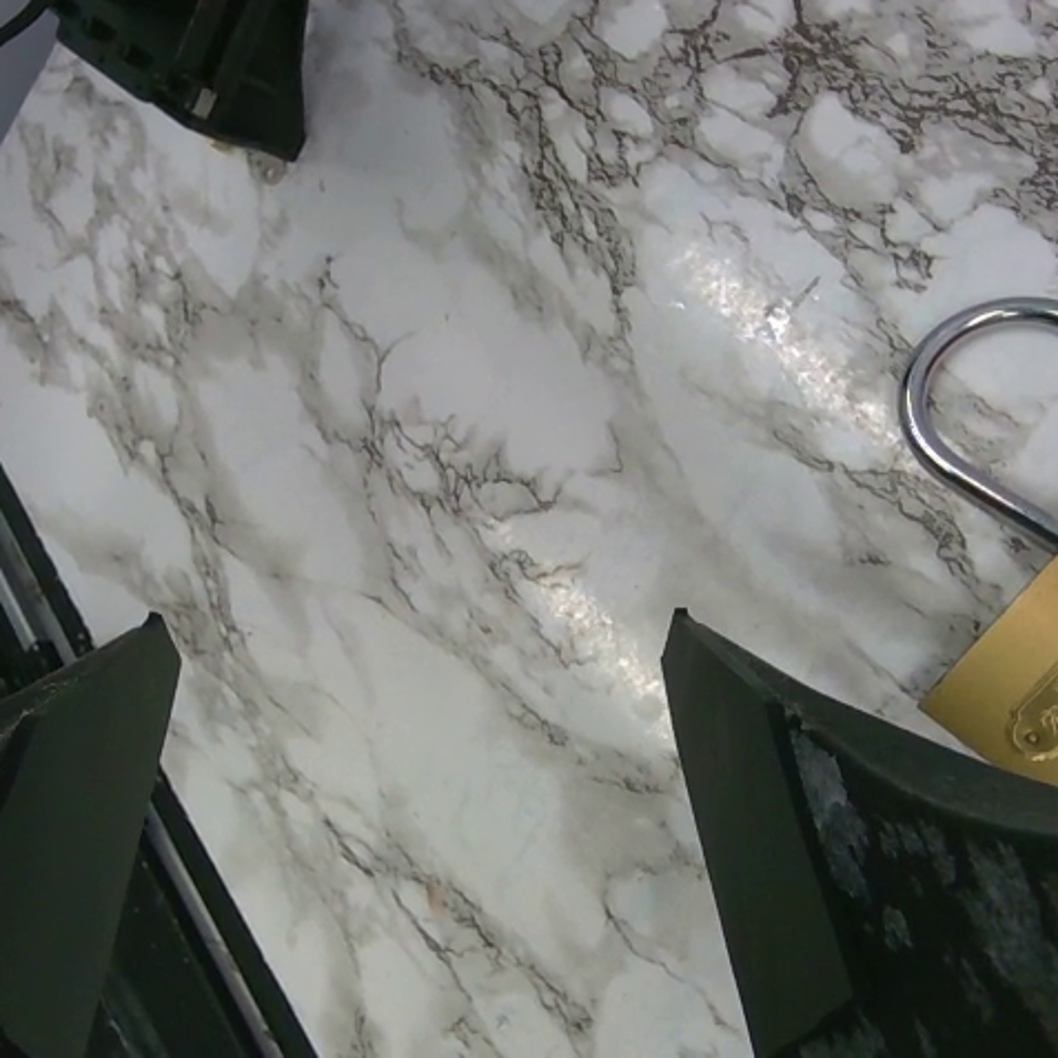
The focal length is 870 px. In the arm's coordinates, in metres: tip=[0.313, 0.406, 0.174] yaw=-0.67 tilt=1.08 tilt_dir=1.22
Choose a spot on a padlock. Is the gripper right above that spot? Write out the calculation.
Padlock: pixel (1050, 697)
Spot straight below the gripper: (678, 636)
Offset right in the picture ≈ 0.098 m
Offset up in the picture ≈ -0.016 m
Picture right, in the arm's axes = (cos(yaw), sin(yaw)) = (cos(-0.67), sin(-0.67)) = (0.784, -0.621)
Picture up, in the arm's axes = (-sin(yaw), cos(yaw)) = (0.621, 0.784)
Move = offset right × picture right + offset up × picture up = 0.098 × (0.784, -0.621) + (-0.016) × (0.621, 0.784) = (0.067, -0.073) m
Goal = tip + move = (0.313, 0.406) + (0.067, -0.073) = (0.380, 0.333) m
Distance to move = √(0.067² + (-0.073)²) = 0.099 m
Lined up (within 0.02 m)? 0.099 ≥ 0.02, so no
